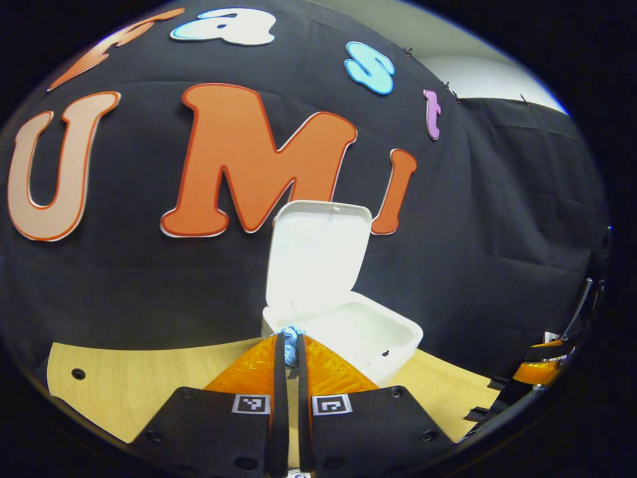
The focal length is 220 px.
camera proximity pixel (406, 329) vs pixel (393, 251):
Pixel (406, 329)
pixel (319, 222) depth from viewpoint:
32 cm
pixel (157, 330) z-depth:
36 cm
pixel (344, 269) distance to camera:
40 cm
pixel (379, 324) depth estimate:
36 cm
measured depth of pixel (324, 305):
38 cm
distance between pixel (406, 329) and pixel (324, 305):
16 cm
